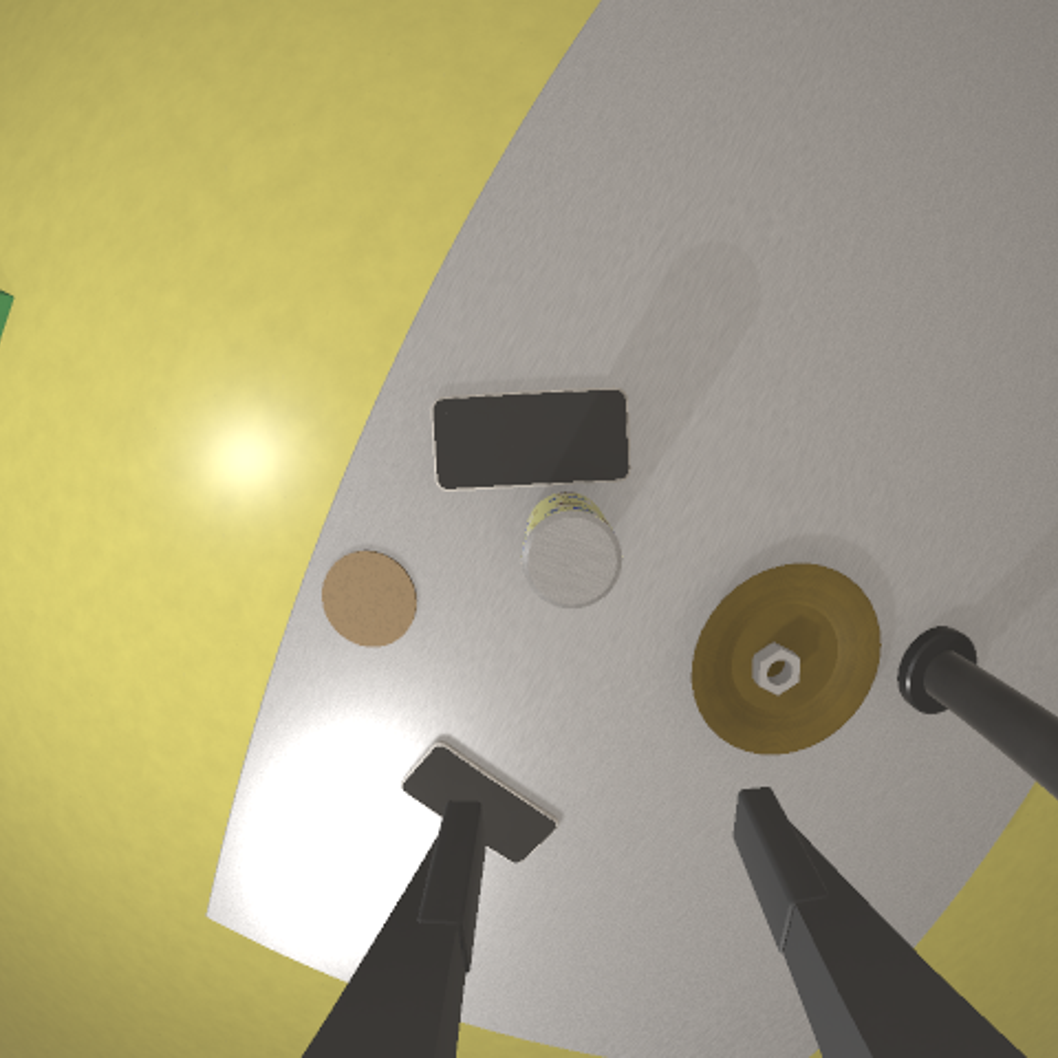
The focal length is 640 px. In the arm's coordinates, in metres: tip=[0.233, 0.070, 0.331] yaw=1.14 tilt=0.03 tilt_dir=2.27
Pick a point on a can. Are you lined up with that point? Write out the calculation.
Can: pixel (569, 552)
Where the gripper would land: (566, 551)
Gap right in the picture ≈ 0.003 m
Gap up in the picture ≈ -0.001 m
Picture right, in the arm's axes = (cos(yaw), sin(yaw)) = (cos(1.14), sin(1.14)) = (0.418, 0.909)
Picture up, in the arm's axes = (-sin(yaw), cos(yaw)) = (-0.909, 0.418)
Move = gap right × picture right + gap up × picture up = 0.003 × (0.418, 0.909) + (-0.001) × (-0.909, 0.418) = (0.002, 0.002) m
New position = tip + move = (0.233, 0.070) + (0.002, 0.002) = (0.235, 0.072) m
Length of the move = √(0.002² + 0.002²) = 0.003 m
Lined up (within 0.02 m)? 0.003 < 0.02, so yes
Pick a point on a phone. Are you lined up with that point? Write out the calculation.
Phone: pixel (532, 439)
Where the gripper would land: (566, 551)
Gap right in the picture ≈ -0.023 m
Gap up in the picture ≈ 0.069 m
Picture right, in the arm's axes = (cos(yaw), sin(yaw)) = (cos(1.14), sin(1.14)) = (0.418, 0.909)
Picture up, in the arm's axes = (-sin(yaw), cos(yaw)) = (-0.909, 0.418)
Move = gap right × picture right + gap up × picture up = -0.023 × (0.418, 0.909) + 0.069 × (-0.909, 0.418) = (-0.072, 0.008) m
New position = tip + move = (0.233, 0.070) + (-0.072, 0.008) = (0.161, 0.078) m
Length of the move = √((-0.072)² + 0.008²) = 0.072 m
Lined up (within 0.02 m)? 0.072 ≥ 0.02, so no
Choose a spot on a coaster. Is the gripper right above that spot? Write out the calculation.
Coaster: pixel (369, 598)
Where the gripper would land: (566, 551)
Gap right in the picture ≈ -0.167 m
Gap up in the picture ≈ -0.063 m
Picture right, in the arm's axes = (cos(yaw), sin(yaw)) = (cos(1.14), sin(1.14)) = (0.418, 0.909)
Picture up, in the arm's axes = (-sin(yaw), cos(yaw)) = (-0.909, 0.418)
Move = gap right × picture right + gap up × picture up = -0.167 × (0.418, 0.909) + (-0.063) × (-0.909, 0.418) = (-0.013, -0.178) m
New position = tip + move = (0.233, 0.070) + (-0.013, -0.178) = (0.220, -0.108) m
Length of the move = √((-0.013)² + (-0.178)²) = 0.178 m
Lined up (within 0.02 m)? 0.178 ≥ 0.02, so no
